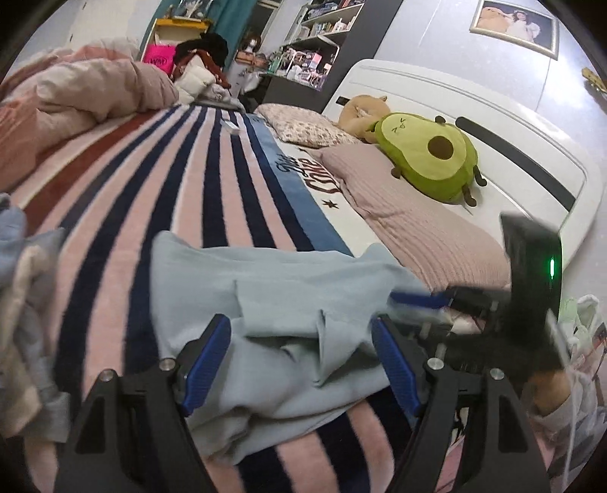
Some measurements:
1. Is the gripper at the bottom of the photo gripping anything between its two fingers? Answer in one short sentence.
No, its two fingers are open with nothing gripped between them.
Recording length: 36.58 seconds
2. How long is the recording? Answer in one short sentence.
The recording is 36.58 seconds long.
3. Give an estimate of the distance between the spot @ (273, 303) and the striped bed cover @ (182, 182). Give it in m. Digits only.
0.295
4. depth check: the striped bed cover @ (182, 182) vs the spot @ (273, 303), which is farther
striped bed cover
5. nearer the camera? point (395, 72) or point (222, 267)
point (222, 267)
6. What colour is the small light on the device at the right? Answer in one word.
Green
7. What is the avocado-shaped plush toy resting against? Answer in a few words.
The bed's headboard
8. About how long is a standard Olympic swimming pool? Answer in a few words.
50 metres
